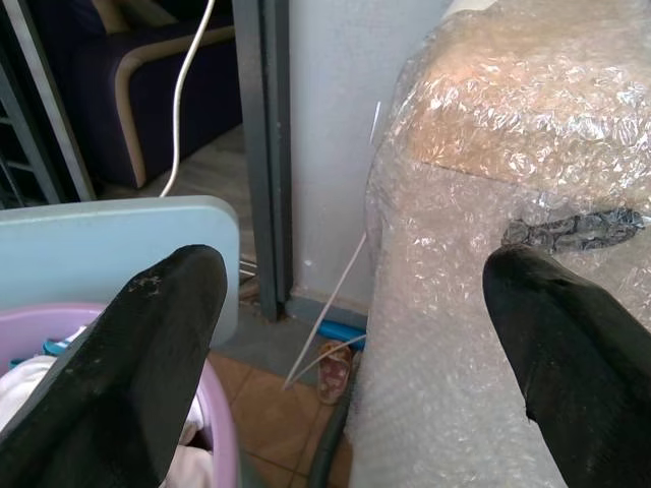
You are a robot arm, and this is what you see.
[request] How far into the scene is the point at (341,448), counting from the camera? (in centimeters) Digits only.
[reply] 85.1
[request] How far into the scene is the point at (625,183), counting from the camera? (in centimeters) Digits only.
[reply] 16.5
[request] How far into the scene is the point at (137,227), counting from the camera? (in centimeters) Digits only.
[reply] 40.2
